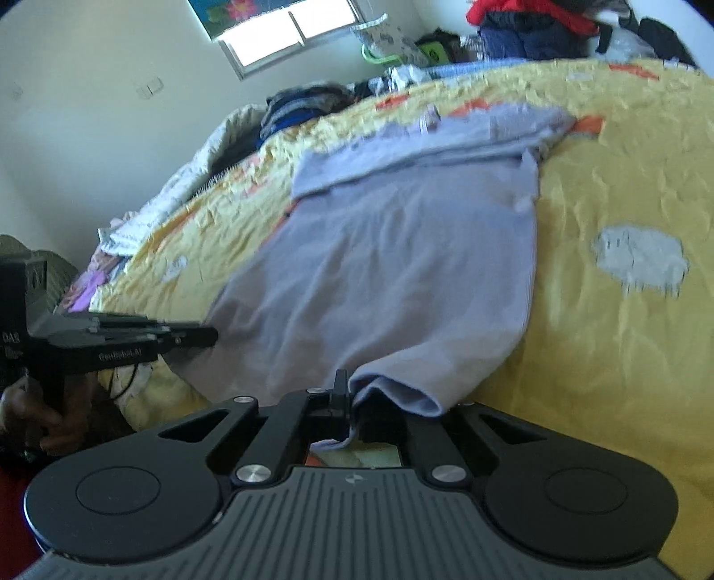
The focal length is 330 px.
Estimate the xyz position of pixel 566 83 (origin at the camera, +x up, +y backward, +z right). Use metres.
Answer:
(0.395, -0.417, 0.393)

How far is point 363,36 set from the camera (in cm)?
179.2

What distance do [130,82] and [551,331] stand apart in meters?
2.569

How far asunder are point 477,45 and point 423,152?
5.056 feet

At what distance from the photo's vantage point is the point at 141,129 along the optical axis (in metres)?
1.710

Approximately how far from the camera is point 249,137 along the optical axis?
1112 mm

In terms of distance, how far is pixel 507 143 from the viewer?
31.4 cm

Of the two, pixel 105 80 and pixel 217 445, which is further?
pixel 105 80

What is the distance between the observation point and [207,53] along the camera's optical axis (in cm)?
166.3

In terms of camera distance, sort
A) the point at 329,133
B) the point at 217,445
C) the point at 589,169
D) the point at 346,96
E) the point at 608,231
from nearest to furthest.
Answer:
1. the point at 217,445
2. the point at 608,231
3. the point at 589,169
4. the point at 329,133
5. the point at 346,96

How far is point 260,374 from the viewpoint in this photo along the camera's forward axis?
23.2cm

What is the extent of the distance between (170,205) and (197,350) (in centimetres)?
97.0

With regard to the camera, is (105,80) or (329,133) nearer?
(329,133)

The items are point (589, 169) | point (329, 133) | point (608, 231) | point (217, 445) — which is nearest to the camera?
point (217, 445)

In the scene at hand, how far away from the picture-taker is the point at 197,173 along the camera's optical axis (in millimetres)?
1151

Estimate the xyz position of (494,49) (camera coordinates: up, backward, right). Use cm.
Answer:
(120.0, -115.7, 68.5)

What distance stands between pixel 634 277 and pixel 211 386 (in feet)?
1.016

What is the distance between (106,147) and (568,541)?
2.582 metres

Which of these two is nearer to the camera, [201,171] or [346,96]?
[346,96]

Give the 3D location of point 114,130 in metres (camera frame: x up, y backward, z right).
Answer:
(1.142, -1.611, -1.619)

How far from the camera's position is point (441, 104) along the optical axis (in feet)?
1.807

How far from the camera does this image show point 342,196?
0.391 meters
